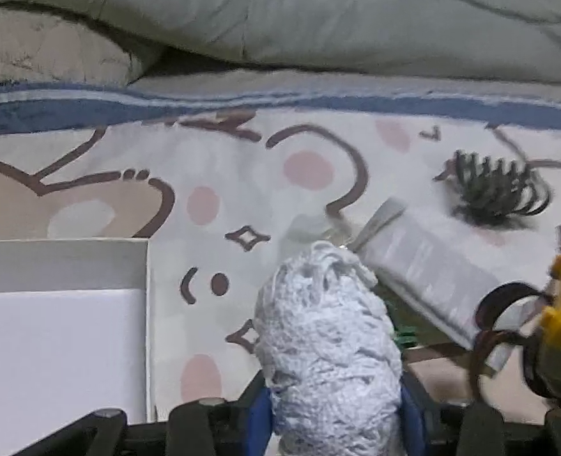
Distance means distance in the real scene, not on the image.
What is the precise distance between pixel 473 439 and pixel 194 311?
290 millimetres

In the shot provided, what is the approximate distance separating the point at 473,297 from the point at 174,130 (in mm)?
329

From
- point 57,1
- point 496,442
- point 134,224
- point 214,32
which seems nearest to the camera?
point 496,442

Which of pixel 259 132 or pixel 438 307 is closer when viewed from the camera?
pixel 438 307

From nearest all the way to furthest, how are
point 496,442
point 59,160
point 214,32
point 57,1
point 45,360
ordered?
point 496,442, point 45,360, point 59,160, point 57,1, point 214,32

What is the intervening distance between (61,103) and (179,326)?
12.41 inches

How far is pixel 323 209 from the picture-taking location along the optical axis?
0.421 meters

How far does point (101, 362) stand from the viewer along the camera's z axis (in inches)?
12.22

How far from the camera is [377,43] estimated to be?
24.11 inches

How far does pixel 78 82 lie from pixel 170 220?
0.244 metres

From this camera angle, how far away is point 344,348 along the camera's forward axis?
127 millimetres

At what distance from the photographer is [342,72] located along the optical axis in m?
0.643

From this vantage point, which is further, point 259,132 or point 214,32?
point 214,32

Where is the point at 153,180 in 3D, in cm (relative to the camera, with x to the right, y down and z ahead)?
(-12.0, -4.6, 43.7)

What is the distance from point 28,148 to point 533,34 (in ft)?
2.376

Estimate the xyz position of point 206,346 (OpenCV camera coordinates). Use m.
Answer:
(-0.053, 0.083, 0.326)

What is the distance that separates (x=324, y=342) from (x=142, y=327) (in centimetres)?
24.0

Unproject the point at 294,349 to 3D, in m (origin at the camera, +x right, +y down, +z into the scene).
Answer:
(0.004, 0.033, 0.128)

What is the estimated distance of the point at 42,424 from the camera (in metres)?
0.269

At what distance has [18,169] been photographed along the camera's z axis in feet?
1.432

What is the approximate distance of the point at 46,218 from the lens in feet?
1.328

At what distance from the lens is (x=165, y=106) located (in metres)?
0.522

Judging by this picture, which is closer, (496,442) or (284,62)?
(496,442)
